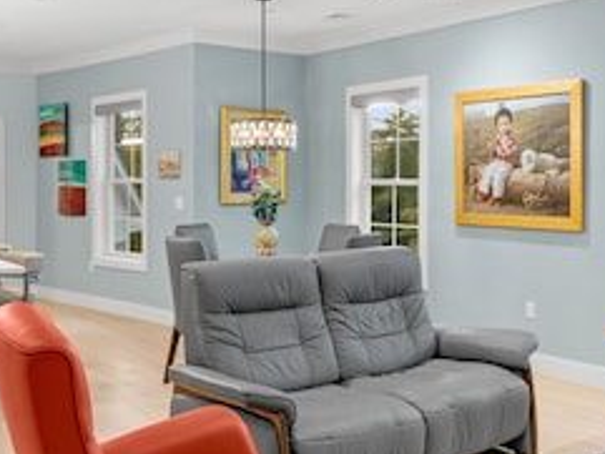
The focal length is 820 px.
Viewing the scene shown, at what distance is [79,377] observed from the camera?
1.81m

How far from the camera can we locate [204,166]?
7.33 meters

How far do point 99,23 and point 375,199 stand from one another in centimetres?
285

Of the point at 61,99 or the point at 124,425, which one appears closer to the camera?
the point at 124,425

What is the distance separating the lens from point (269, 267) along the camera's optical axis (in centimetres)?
392

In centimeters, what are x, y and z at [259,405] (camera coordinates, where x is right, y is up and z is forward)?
(-16, -66, 309)

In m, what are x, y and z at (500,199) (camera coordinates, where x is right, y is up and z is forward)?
(1.45, 0.21, 6.06)

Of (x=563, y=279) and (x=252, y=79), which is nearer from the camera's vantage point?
(x=563, y=279)

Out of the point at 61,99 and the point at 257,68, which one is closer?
the point at 257,68

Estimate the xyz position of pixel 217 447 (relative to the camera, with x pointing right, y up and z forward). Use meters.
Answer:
(-0.27, -0.70, 2.63)

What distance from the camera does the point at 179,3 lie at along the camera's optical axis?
622 centimetres

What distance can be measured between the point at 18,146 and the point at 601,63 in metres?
6.47

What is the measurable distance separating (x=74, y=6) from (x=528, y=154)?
3.57 meters

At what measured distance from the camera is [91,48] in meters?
8.29

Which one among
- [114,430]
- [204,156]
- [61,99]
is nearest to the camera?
[114,430]

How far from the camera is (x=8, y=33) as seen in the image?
7.38 meters

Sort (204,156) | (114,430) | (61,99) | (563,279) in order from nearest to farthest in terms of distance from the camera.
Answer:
(114,430)
(563,279)
(204,156)
(61,99)

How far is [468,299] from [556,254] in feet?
2.79

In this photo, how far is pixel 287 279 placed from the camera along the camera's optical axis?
3.94m

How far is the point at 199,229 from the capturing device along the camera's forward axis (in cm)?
627

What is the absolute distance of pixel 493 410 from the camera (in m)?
3.86

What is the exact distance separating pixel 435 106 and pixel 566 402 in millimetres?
2548

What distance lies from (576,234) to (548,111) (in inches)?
34.2
